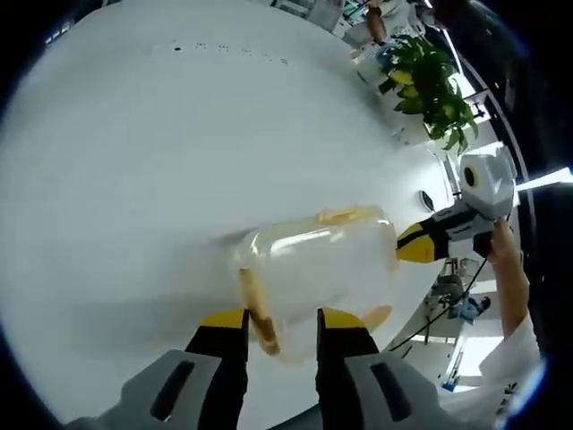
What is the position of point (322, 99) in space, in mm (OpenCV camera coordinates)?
(75, -236, 308)

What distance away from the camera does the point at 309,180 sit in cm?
24.3

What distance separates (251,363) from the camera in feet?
0.52

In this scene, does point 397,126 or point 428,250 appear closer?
point 428,250

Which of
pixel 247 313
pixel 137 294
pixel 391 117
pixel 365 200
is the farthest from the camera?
pixel 391 117

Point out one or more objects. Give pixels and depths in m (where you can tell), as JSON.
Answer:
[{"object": "container", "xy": [315, 276]}, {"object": "yellow latch", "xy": [256, 303], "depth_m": 0.105}, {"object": "plant", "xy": [428, 78]}, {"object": "white table", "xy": [162, 161], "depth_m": 0.154}]

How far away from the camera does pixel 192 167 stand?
170 millimetres

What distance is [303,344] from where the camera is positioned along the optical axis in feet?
0.63

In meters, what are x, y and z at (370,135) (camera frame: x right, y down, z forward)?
(0.199, -0.198, 0.374)

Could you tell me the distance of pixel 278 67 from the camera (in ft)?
0.89

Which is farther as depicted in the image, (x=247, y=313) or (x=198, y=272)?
(x=198, y=272)

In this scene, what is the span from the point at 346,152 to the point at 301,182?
12.9 cm

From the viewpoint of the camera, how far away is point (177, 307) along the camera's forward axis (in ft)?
0.45

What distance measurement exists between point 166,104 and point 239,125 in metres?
0.10

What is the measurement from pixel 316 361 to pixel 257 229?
189 mm

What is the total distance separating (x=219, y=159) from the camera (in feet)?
0.61

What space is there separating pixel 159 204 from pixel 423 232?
0.28 metres

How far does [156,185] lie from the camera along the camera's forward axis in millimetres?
148
